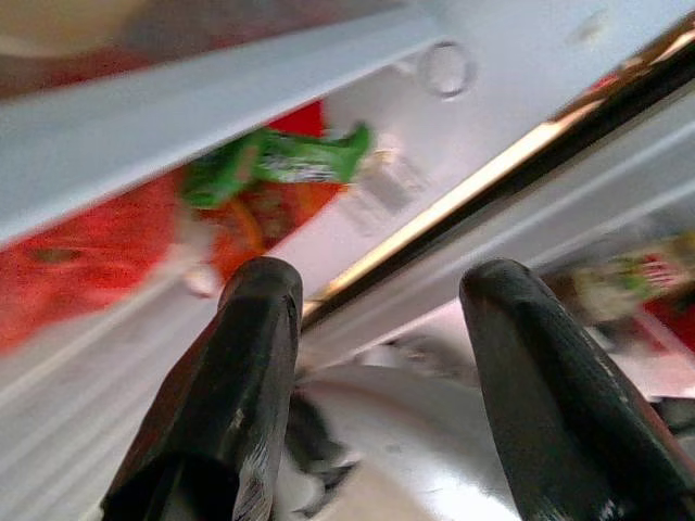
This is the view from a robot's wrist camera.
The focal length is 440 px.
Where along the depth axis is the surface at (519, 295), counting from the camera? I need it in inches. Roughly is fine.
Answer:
3 in.
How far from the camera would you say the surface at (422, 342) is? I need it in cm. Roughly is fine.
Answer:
58 cm.
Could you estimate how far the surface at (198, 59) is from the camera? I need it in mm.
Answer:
158 mm.
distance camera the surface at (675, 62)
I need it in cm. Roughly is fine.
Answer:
33 cm.
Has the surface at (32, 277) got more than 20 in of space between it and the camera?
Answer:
Nope.
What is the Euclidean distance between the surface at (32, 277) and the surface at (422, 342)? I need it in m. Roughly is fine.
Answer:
0.45 m.
